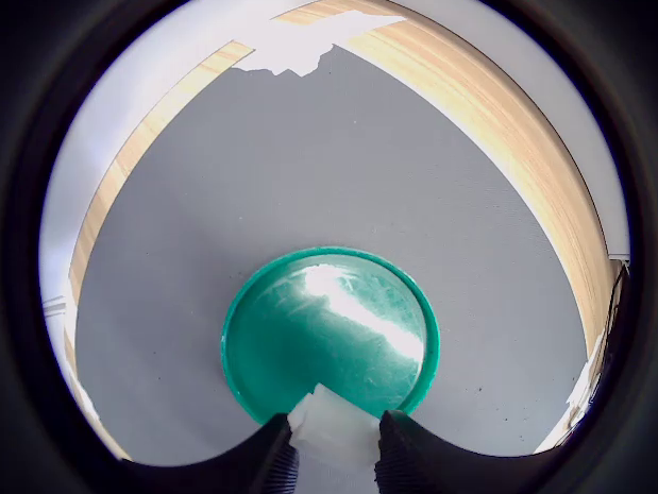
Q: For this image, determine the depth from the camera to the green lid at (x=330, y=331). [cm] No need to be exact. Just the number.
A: 11
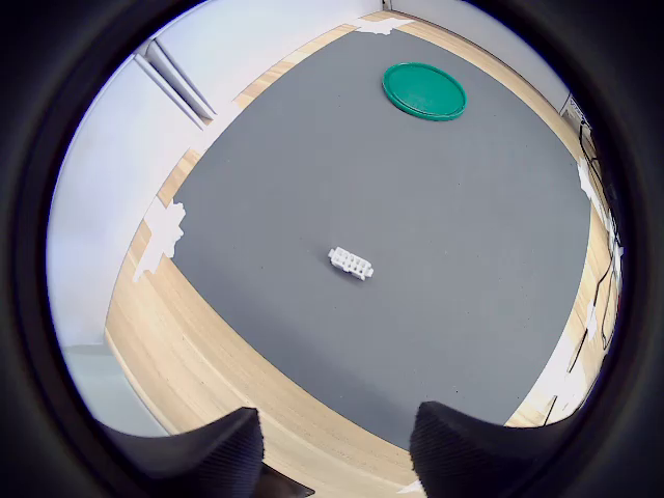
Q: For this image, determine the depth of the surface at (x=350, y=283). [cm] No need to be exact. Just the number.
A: 21
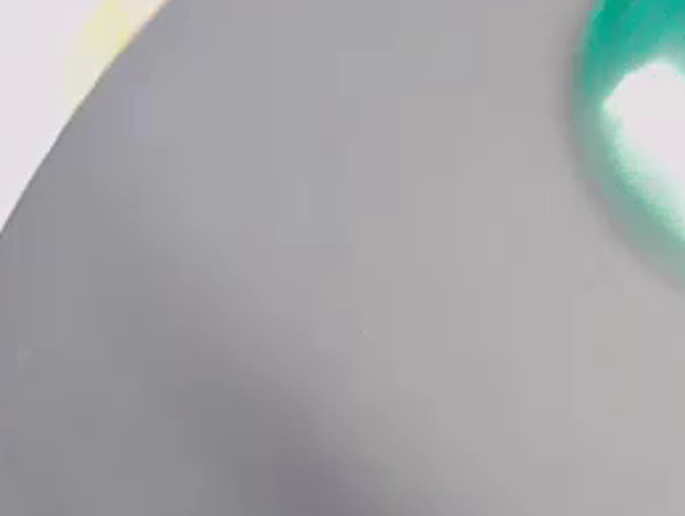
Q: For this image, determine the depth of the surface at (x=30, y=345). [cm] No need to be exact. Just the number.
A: 18
